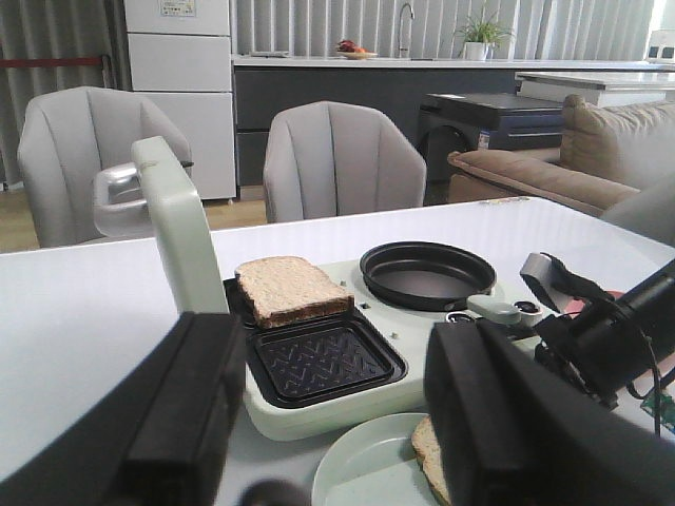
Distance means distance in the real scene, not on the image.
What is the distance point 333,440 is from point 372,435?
36mm

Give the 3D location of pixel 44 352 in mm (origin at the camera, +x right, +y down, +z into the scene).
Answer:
(-328, 138, 583)

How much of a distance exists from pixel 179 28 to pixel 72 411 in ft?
9.524

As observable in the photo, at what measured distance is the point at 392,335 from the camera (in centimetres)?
52.8

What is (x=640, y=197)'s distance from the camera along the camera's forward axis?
41.46 inches

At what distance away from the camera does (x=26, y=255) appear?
2.703ft

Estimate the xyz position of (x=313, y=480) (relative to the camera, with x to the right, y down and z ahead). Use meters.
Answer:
(-0.020, 0.207, 0.429)

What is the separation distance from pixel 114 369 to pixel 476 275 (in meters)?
0.437

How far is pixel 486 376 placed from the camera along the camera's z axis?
0.313ft

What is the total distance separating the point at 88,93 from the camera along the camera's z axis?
5.333 feet

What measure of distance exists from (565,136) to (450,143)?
54.1 centimetres

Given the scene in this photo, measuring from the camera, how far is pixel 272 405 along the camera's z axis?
0.428m

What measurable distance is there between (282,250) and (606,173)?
1.448 meters

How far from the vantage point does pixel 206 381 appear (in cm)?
8.8

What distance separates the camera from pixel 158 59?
3.019 metres

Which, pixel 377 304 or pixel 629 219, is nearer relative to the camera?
pixel 377 304

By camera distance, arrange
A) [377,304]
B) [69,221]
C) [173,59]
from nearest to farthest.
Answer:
[377,304] → [69,221] → [173,59]

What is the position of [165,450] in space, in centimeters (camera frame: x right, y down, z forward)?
(-2.5, 3.2, 7.4)

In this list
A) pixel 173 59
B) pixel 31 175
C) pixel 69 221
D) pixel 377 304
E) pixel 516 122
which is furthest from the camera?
pixel 173 59

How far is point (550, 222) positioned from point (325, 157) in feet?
2.229

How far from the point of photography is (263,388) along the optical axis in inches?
17.61

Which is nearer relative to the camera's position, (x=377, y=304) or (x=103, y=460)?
(x=103, y=460)

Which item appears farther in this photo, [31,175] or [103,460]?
[31,175]
